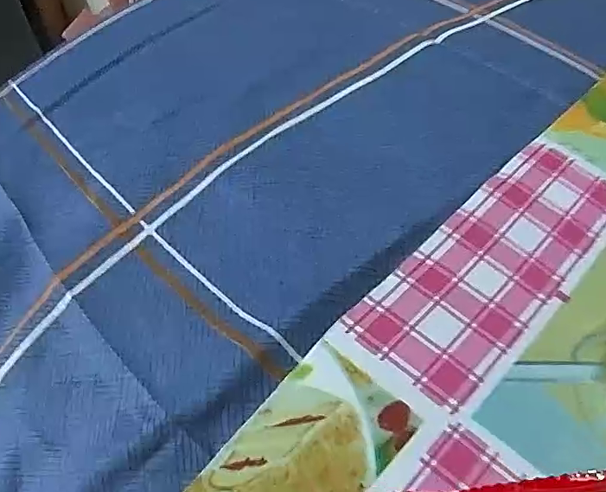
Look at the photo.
Question: What is the depth value of the spot at (115, 450)? [millimetres] Leave out the unit.
Answer: 152

Question: For this image, determine the depth of the spot at (312, 351). [millimetres] Leave out the unit.
Answer: 164

Question: What's the length of the vector from the tabletop at (501, 290) to the spot at (135, 325)? [millimetres] Leave out the unit.
Answer: 126

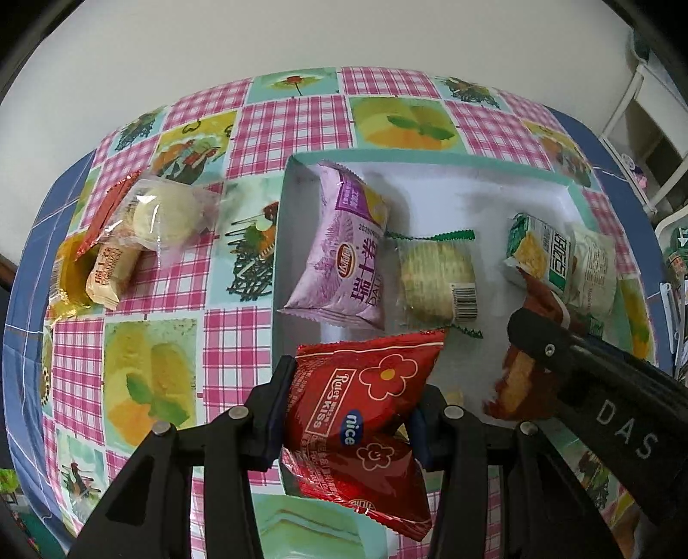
Question: What is the depth value of the purple packet at (344, 254)? [millimetres] Leave out the unit.
Answer: 135

Question: For this image, determine the depth of the round cracker pack at (437, 275). [millimetres] Leave out the unit.
Answer: 152

Question: What's the length of the vector from the red foil packet at (366, 413) to the purple packet at (344, 254)? [millimetres] Leave out the unit.
Answer: 81

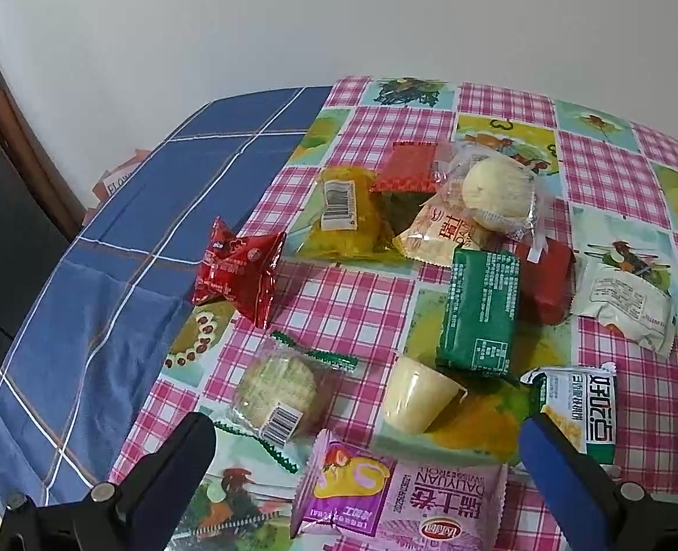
Question: What is the depth value of the spot at (279, 331)? [millimetres] Leave out the unit.
Answer: 238

Question: For this image, determine the depth of the blue cloth at (135, 263). [millimetres] Leave out the unit.
Answer: 333

Question: What's the length of the vector from the green bar at (481, 312) to the purple packet at (403, 501)? [millimetres] Leave out the unit.
Answer: 110

